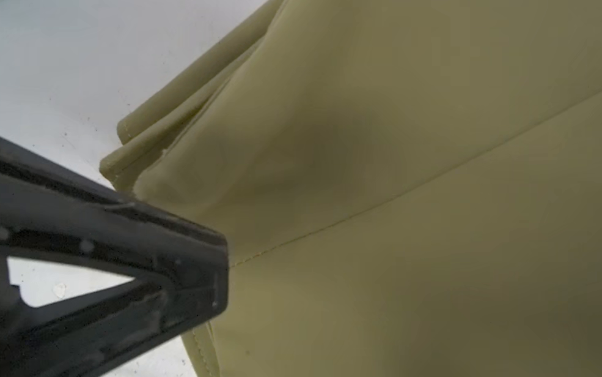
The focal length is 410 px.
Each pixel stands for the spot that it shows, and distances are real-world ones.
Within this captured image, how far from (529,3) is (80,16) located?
257 millimetres

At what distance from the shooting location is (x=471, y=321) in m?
0.134

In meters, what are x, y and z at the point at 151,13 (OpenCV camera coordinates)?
(-0.089, -0.096, 0.237)

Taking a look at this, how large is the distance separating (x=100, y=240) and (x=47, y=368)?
3.1 cm

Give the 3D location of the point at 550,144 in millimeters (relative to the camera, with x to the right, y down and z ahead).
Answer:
(76, -13, 132)

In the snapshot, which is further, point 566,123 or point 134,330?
point 566,123

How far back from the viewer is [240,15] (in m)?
0.212

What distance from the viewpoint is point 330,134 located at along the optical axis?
0.157m

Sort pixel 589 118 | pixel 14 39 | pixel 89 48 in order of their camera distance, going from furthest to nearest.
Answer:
1. pixel 14 39
2. pixel 89 48
3. pixel 589 118

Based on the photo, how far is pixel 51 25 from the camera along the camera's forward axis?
275mm

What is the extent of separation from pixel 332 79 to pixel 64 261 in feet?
0.355

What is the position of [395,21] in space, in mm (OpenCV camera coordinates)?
(33, -57, 152)

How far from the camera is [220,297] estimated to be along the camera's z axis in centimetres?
10.6

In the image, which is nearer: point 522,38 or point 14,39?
point 522,38

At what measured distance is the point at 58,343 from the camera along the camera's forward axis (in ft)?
0.312

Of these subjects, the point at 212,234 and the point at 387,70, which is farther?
the point at 387,70

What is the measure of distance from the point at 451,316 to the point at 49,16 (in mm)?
306

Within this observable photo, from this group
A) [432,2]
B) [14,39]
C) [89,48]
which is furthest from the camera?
[14,39]

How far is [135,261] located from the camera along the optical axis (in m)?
0.094

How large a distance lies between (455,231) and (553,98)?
49 millimetres

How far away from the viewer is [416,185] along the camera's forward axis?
14.6 centimetres

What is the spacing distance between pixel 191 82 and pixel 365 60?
0.302 ft

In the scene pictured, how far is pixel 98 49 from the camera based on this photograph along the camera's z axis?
0.252 metres
